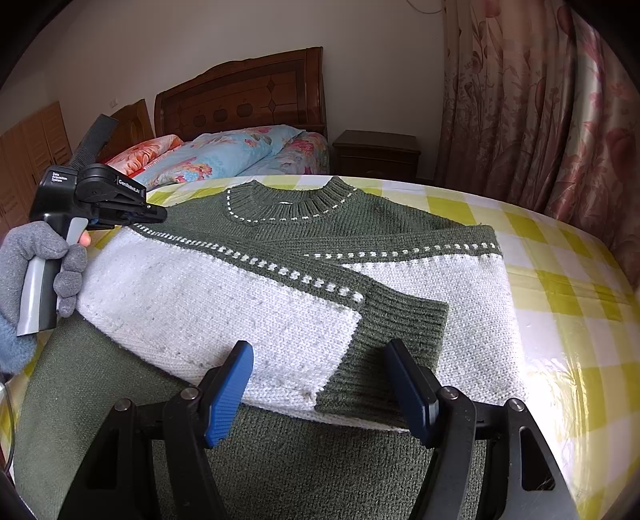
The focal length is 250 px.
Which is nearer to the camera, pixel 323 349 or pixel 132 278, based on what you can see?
pixel 323 349

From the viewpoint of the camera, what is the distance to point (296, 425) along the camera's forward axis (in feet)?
0.348

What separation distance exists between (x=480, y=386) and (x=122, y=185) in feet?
0.973

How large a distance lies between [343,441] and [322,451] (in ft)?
0.036

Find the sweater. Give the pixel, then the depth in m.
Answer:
(248, 288), 0.153 m

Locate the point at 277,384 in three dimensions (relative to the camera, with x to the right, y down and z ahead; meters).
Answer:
(-0.019, 0.049, 0.106)

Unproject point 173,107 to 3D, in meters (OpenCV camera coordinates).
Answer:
(-1.188, -1.404, 1.377)

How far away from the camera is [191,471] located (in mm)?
39

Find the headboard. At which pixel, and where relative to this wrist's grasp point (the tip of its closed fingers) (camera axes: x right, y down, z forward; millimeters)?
(240, 96), offset (-531, -1276, 1141)

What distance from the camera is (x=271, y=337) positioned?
0.128 m

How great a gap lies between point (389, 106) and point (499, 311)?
62.22 inches

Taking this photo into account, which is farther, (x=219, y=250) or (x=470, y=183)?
(x=470, y=183)

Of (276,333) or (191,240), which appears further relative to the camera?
(191,240)

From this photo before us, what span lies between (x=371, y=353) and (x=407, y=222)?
140 millimetres

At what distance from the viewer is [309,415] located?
106 mm

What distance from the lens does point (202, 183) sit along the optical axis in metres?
0.367

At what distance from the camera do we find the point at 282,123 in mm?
1350

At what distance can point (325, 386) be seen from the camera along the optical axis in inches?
4.10

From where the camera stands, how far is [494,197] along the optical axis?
557 millimetres
